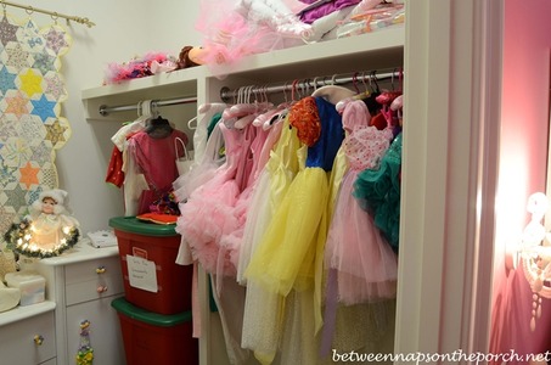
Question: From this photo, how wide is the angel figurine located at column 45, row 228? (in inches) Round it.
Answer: 11 inches

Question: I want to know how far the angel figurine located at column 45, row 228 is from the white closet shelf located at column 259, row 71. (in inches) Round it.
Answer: 53 inches

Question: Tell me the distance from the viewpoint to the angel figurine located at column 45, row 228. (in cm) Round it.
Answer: 243 centimeters

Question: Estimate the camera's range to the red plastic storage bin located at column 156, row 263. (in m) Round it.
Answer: 2.28 meters

